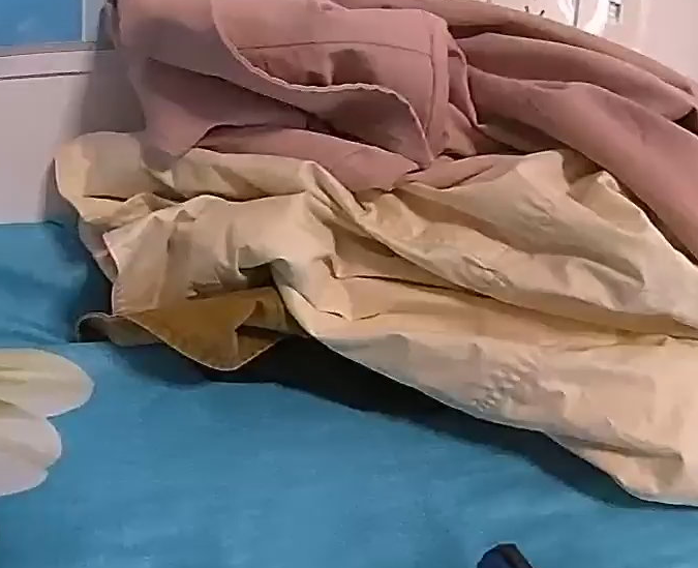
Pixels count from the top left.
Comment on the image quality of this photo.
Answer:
The image is somewhat soft and grainy, with fine details smoothed away.
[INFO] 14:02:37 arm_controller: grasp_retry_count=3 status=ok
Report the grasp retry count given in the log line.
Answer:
3
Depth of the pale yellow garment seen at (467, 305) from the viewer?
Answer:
From where the picture was taken, the pale yellow garment seen at (467, 305) is about 0.274 m away.
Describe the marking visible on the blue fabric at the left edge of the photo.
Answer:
pale, petal-like shapes
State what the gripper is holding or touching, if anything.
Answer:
The gripper does not appear to be holding anything; only a small dark tip shows at the bottom edge.
